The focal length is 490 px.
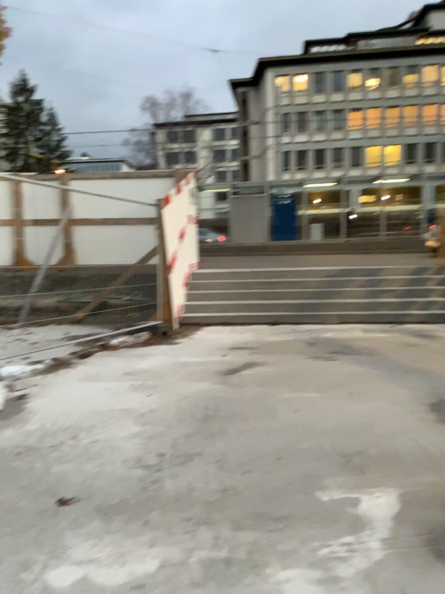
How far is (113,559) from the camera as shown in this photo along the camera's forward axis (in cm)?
224

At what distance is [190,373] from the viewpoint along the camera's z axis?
4.97m

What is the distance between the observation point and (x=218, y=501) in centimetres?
269

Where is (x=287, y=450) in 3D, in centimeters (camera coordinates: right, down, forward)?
(44, 105, 326)

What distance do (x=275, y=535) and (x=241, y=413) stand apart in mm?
1553

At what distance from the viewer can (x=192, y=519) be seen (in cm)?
252

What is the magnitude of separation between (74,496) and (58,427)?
107 centimetres

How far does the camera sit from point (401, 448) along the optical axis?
3.23 m

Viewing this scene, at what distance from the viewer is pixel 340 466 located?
3020 mm

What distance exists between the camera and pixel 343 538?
7.66 ft

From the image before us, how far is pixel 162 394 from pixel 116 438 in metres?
0.91

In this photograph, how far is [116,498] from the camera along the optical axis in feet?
9.00

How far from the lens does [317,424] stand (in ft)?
11.9

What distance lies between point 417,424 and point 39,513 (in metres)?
2.58

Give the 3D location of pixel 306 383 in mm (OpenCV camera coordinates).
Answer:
(780, 853, 4551)

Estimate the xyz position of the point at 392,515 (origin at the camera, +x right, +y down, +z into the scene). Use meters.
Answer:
(0.86, 1.14, 2.50)
